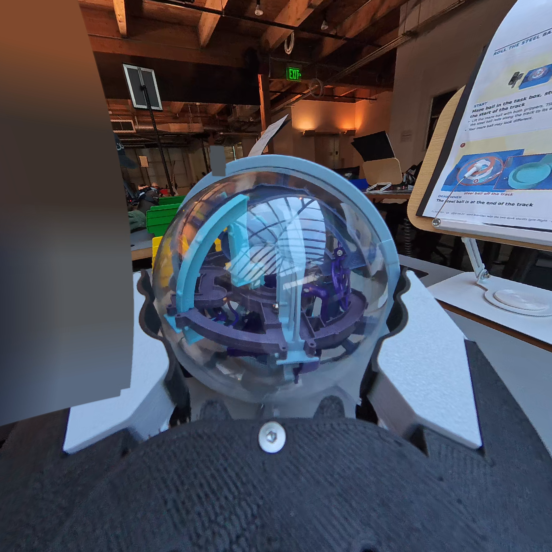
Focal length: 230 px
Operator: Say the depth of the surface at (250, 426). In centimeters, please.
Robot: Roughly 5.2 centimeters.
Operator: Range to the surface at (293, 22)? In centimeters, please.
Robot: Roughly 371.1 centimeters.
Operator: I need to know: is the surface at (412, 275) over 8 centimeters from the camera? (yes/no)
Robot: Yes.
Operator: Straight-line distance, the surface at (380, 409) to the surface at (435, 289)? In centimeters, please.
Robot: Roughly 47.2 centimeters.
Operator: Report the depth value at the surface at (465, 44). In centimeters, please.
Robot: Roughly 339.9 centimeters.
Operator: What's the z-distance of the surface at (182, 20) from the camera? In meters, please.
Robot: Roughly 3.874 meters.
